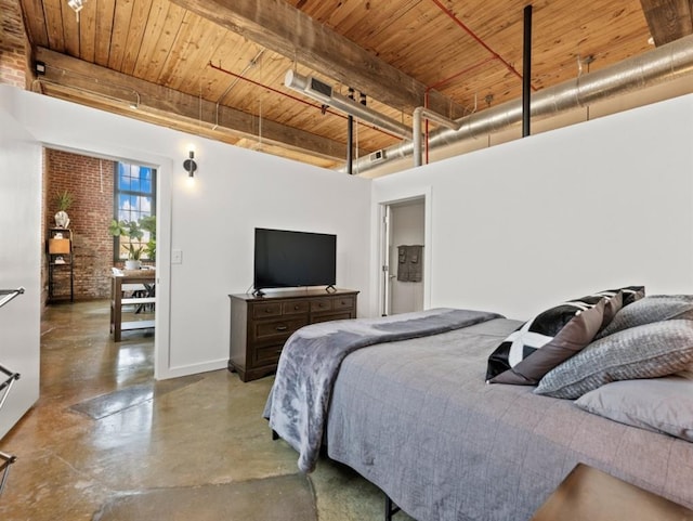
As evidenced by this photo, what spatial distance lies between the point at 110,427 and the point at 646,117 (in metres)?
4.37

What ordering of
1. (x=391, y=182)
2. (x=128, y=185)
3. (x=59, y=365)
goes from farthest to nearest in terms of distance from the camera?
(x=128, y=185) → (x=391, y=182) → (x=59, y=365)

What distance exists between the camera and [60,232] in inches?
280

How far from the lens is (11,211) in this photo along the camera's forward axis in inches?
82.0

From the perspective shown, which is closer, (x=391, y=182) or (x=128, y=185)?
(x=391, y=182)

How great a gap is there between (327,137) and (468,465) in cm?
566

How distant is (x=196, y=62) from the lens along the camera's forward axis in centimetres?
364

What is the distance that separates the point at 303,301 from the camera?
3.53m

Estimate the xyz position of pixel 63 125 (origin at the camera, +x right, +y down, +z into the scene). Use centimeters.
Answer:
(-225, -107, 265)

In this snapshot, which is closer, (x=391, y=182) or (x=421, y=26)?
(x=421, y=26)

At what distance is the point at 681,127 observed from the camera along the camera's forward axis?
7.64ft

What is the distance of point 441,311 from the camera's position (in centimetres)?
278

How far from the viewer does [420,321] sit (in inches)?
91.0

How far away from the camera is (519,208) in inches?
123

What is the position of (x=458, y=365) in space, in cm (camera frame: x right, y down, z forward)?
(47, 44, 141)

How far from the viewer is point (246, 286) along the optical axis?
3641 mm

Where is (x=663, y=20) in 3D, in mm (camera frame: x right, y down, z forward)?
(2536, -1925, 2678)

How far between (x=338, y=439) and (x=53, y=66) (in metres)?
4.76

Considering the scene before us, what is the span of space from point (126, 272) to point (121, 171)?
16.0 ft

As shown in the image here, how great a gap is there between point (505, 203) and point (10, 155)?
3.78 m

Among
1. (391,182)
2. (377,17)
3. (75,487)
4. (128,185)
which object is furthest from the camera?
(128,185)

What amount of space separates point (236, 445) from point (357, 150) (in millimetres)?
5339

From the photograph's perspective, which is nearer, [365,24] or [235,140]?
[365,24]
